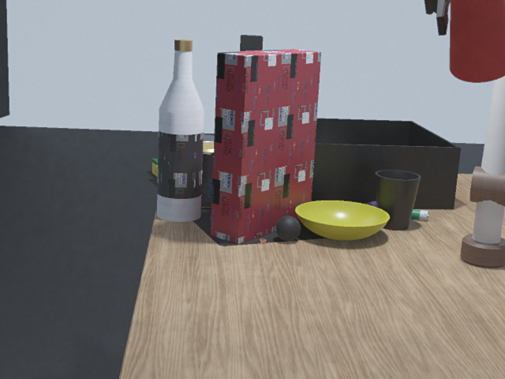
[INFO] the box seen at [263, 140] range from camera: 124 centimetres.
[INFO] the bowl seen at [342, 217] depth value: 137 centimetres.
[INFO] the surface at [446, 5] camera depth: 82 centimetres.
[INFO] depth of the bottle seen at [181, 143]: 131 centimetres.
